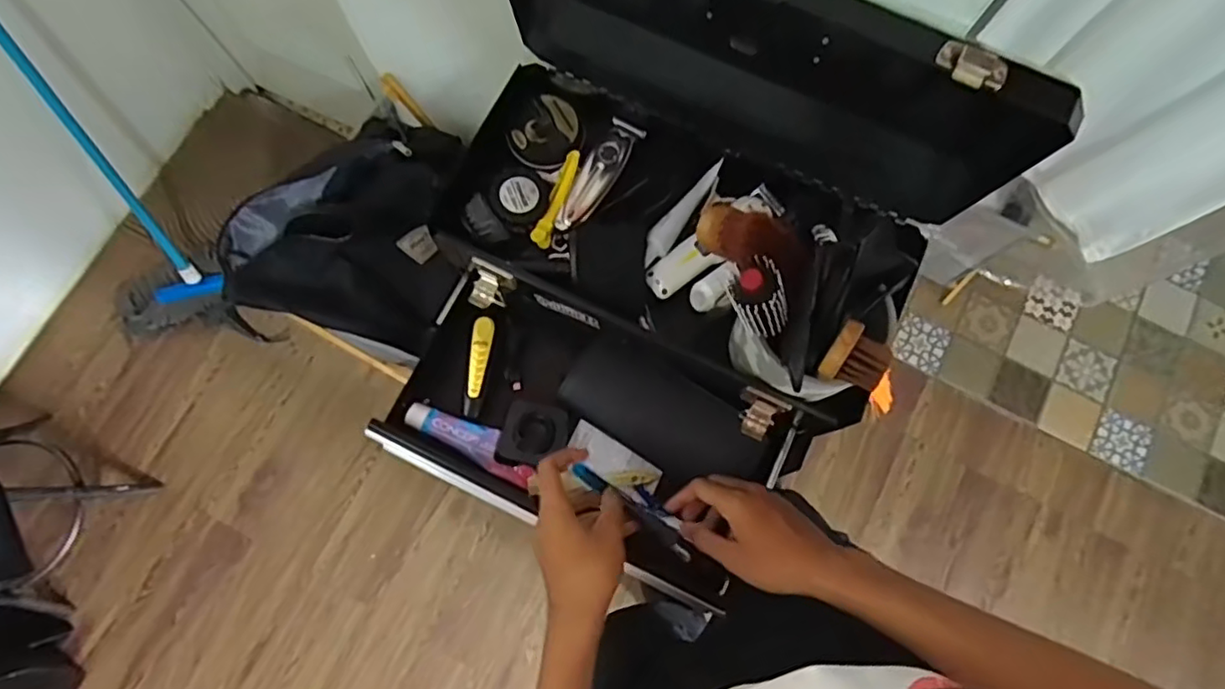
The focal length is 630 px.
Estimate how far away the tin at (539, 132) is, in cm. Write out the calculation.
Opposite edges: (544, 93), (544, 171)
Physical size parallel to the image plane ≈ 8.5 cm
Size in the image = 171 - 93 = 78 px
Depth = focal length · physical size / size in the image = 630 · 8.5 / 78 = 68.7 cm
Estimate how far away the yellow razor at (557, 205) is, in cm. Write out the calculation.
Opposite edges: (573, 149), (537, 246)
Physical size parallel to the image plane ≈ 11.0 cm
Size in the image = √((573 - 537)² + (246 - 149)²) = 103 px
Depth = focal length · physical size / size in the image = 630 · 11.0 / 103 = 67.3 cm
